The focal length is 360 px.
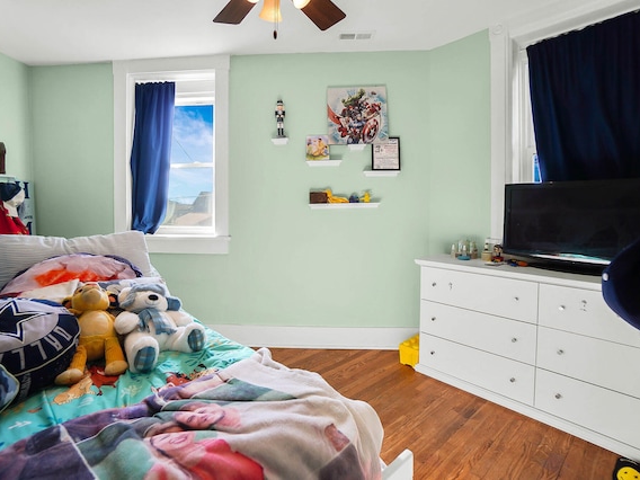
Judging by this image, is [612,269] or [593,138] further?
[593,138]

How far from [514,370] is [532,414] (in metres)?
0.24

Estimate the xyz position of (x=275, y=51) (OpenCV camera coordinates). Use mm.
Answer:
(-371, -1565, 2968)

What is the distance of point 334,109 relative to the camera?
9.75 feet

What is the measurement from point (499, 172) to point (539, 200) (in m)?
0.42

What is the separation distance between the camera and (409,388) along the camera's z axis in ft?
7.80

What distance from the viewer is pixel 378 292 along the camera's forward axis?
3057 mm

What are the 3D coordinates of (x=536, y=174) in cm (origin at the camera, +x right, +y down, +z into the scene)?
(156, -48, 262)

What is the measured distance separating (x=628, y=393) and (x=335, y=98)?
2.64m

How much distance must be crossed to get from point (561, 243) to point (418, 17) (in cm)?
176

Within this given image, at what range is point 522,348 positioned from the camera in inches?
83.5

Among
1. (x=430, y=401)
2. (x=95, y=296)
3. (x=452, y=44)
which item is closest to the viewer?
(x=95, y=296)

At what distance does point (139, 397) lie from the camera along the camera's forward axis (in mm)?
1076

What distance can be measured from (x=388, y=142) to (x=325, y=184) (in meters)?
0.62

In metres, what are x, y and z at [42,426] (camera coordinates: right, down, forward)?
(-0.71, 0.48, 0.91)

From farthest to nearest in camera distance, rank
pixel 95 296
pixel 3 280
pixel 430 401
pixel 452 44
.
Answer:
1. pixel 452 44
2. pixel 430 401
3. pixel 3 280
4. pixel 95 296

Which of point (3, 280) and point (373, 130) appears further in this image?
point (373, 130)

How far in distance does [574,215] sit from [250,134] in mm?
2396

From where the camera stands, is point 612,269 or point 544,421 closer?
point 612,269

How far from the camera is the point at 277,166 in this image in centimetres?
304

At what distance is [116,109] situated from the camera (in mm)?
3118

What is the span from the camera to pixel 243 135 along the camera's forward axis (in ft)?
10.0

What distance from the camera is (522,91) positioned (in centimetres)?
263
